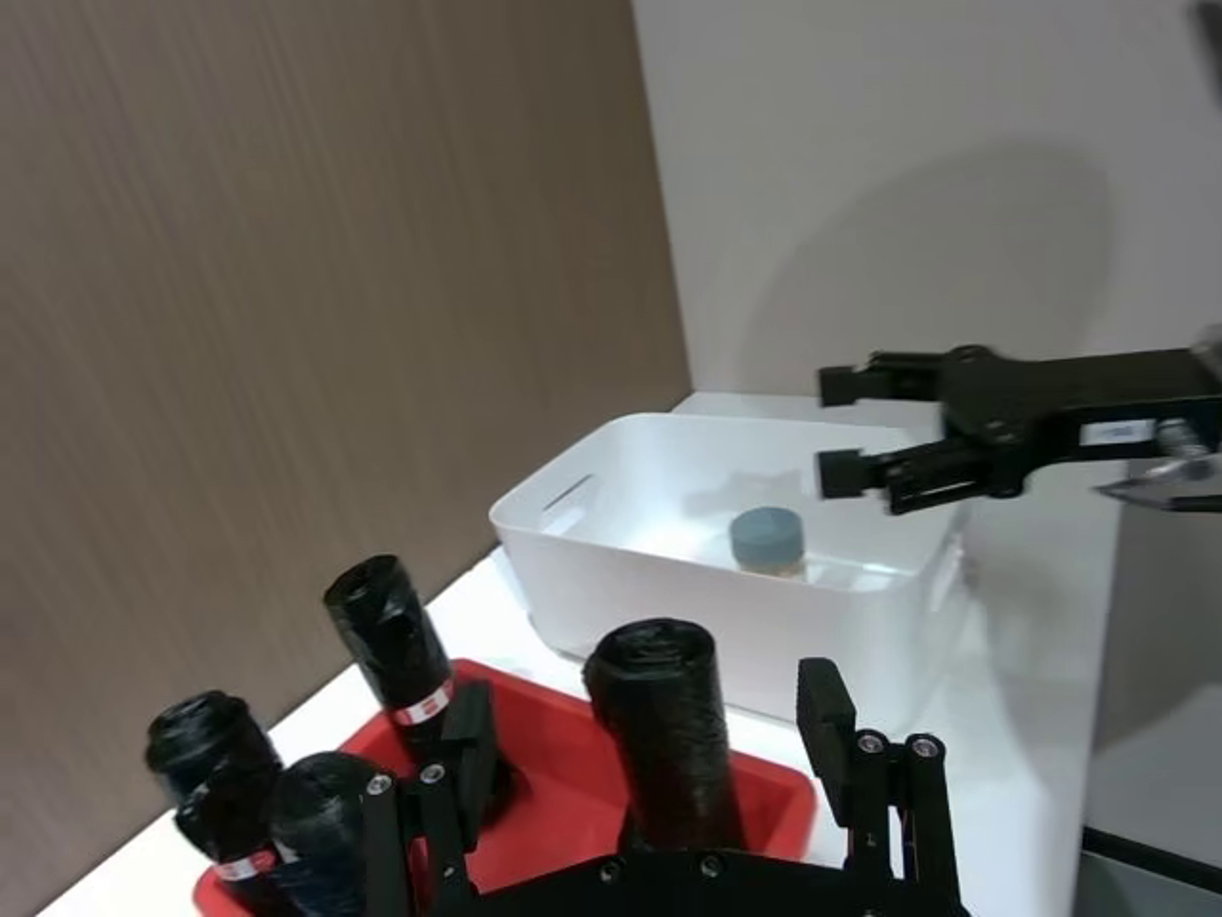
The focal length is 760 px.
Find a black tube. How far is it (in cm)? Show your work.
Position in the image: (652, 673)
Endpoints: (618, 745), (723, 729)
Apparent span = √((723 - 618)² + (745 - 729)²) = 106 px
True span ≈ 4.2 cm
Depth = focal length · true span / apparent span = 760 · 4.2 / 106 = 30.1 cm
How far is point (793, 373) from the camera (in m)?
0.924
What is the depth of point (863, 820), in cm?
14.2
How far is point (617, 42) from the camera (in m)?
0.812
